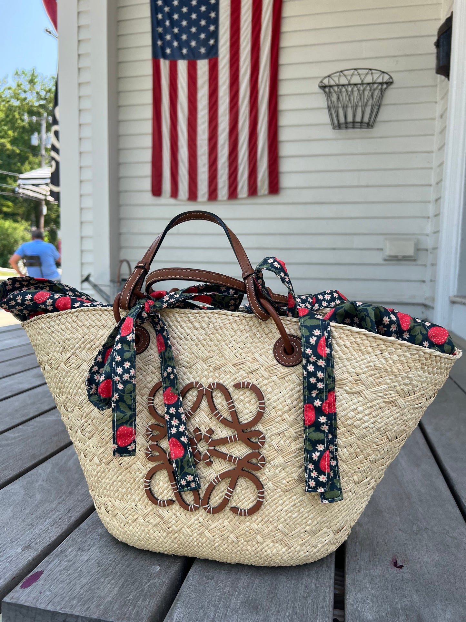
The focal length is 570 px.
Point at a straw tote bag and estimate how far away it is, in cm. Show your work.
Pixel: (230, 404)
Edge pixels: (43, 373), (410, 432)
Size in the image = √((410 − 43)² + (432 − 373)²) = 372 px
Real size ≈ 38.5 cm
Distance = focal length × real size ÷ size in the image = 570 × 38.5 ÷ 372 = 59.0 cm
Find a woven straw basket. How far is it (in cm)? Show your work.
Pixel: (228, 361)
Edge pixels: (63, 420), (408, 435)
Size in the image = √((408 − 63)² + (435 − 420)²) = 345 px
Real size ≈ 35.9 cm
Distance = focal length × real size ÷ size in the image = 570 × 35.9 ÷ 345 = 59.3 cm
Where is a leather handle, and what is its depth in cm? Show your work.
Pixel: (153, 248)
Edge pixels: (136, 264), (249, 262)
Size in the image = √((249 − 136)² + (264 − 262)²) = 113 px
Real size ≈ 11.9 cm
Distance = focal length × real size ÷ size in the image = 570 × 11.9 ÷ 113 = 60.0 cm
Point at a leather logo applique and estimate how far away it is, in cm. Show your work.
Pixel: (211, 449)
Edge pixels: (184, 509), (243, 381)
Size in the image = √((243 − 184)² + (509 − 381)²) = 141 px
Real size ≈ 14.6 cm
Distance = focal length × real size ÷ size in the image = 570 × 14.6 ÷ 141 = 59.0 cm
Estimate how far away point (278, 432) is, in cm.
58.3
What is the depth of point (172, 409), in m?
0.58
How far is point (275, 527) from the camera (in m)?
0.59
